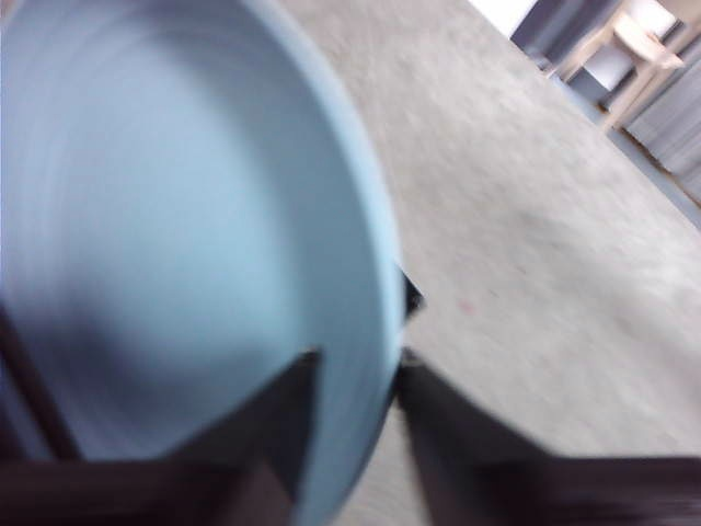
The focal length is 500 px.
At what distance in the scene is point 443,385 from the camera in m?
0.106

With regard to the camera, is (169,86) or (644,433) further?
(644,433)

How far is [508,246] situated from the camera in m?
0.464

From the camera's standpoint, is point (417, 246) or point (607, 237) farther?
point (607, 237)

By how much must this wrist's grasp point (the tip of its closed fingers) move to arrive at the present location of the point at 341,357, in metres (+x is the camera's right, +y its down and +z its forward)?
(-0.005, 0.000, 0.011)

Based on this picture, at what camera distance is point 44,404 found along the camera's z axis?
0.558ft

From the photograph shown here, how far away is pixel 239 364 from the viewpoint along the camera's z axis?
0.161 metres

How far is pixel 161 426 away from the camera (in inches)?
6.48

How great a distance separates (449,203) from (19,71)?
0.360 m

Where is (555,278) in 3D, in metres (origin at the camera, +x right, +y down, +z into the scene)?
(0.184, 0.014, 0.467)

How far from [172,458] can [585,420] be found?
373 mm

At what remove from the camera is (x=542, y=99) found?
0.686m

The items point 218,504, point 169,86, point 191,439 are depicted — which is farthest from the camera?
point 169,86

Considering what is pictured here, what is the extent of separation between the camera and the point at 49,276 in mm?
173

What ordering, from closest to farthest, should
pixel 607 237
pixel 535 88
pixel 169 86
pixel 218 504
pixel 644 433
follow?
1. pixel 218 504
2. pixel 169 86
3. pixel 644 433
4. pixel 607 237
5. pixel 535 88

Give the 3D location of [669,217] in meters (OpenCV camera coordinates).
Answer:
(0.406, -0.060, 0.654)

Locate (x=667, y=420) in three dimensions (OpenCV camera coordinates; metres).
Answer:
(0.260, 0.132, 0.421)

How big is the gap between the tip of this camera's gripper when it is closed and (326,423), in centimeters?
2.0

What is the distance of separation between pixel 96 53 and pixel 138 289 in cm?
7.7

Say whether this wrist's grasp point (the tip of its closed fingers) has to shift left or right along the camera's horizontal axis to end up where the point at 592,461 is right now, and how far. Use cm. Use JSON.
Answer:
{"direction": "right", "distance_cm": 2.7}

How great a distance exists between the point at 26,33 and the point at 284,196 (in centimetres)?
9.4

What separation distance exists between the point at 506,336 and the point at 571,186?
27.4 cm

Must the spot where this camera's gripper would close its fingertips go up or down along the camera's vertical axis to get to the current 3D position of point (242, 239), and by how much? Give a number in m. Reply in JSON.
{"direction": "up", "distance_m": 0.035}

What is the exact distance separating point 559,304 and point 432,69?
31.9cm

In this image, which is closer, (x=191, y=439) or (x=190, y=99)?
(x=191, y=439)

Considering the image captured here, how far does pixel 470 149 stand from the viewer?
53.2cm

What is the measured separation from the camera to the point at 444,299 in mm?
387
